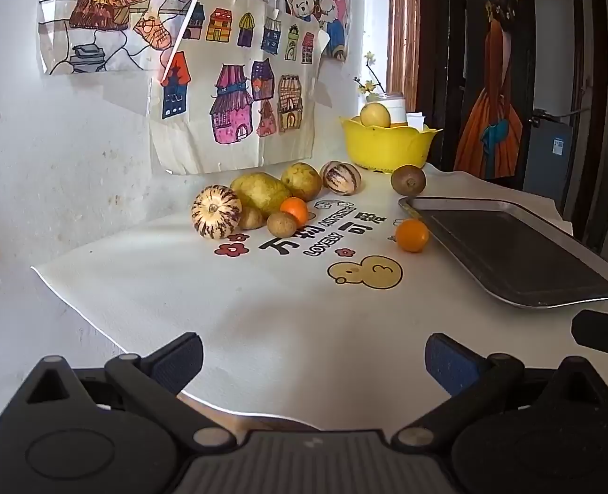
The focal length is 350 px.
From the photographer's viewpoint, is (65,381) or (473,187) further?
(473,187)

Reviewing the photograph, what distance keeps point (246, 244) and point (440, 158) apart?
2.722ft

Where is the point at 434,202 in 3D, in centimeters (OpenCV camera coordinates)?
(18.6, -6.4, 47.1)

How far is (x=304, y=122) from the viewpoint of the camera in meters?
0.602

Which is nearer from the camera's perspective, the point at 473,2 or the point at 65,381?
the point at 65,381

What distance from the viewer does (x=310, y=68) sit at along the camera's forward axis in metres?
0.574

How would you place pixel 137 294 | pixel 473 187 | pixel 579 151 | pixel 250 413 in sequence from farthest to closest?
pixel 579 151
pixel 473 187
pixel 137 294
pixel 250 413

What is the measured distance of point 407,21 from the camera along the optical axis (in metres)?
0.657

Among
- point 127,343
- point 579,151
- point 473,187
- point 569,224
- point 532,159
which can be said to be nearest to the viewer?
point 127,343

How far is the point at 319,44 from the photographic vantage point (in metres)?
0.569

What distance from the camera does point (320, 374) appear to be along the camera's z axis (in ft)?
0.582

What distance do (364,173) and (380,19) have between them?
1.321 ft

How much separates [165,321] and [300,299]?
9.6 centimetres

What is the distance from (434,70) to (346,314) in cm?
88.6

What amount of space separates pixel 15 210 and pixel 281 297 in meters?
0.256

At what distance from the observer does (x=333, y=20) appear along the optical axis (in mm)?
600

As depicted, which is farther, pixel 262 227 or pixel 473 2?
pixel 473 2

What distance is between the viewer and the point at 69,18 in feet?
0.704

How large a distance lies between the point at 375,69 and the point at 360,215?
0.500m

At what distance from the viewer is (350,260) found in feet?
1.013

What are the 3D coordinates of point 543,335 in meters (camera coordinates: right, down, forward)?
(0.174, 0.064, 0.204)

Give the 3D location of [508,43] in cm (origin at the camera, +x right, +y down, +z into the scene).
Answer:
(78.2, -79.3, 100.8)

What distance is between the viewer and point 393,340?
20.6 centimetres
